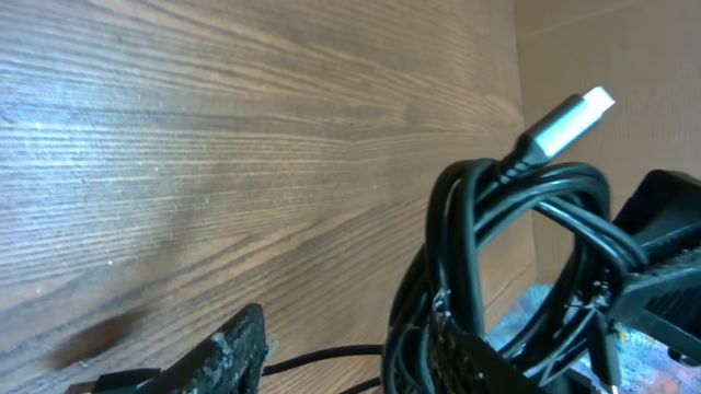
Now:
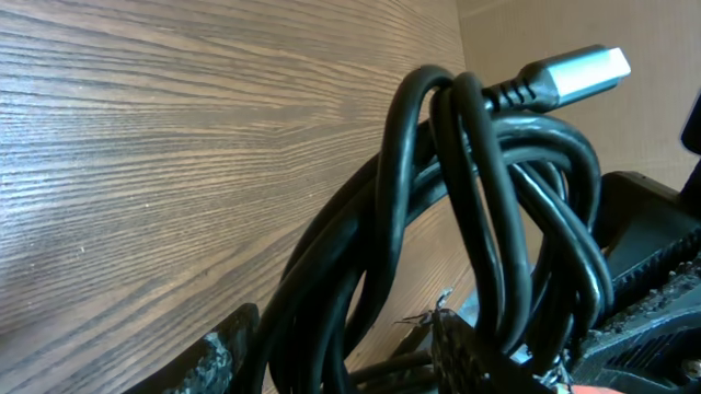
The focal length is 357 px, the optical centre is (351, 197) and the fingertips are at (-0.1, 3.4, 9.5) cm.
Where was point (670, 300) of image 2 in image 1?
[699, 257]
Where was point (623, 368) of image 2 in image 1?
[661, 316]
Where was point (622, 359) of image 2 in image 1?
[660, 306]
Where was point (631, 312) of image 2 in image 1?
[666, 263]
